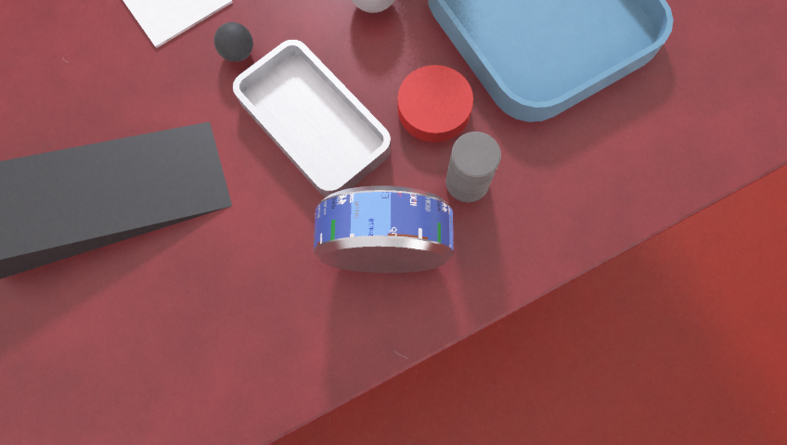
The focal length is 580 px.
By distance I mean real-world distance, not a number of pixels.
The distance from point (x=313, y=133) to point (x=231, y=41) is 0.088 meters.
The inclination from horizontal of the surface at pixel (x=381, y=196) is 1 degree.
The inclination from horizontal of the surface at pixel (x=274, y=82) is 0 degrees.
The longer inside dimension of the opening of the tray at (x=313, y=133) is 0.105 meters.
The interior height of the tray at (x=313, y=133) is 0.013 meters.
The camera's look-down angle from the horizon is 74 degrees.
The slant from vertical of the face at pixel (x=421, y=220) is 58 degrees.
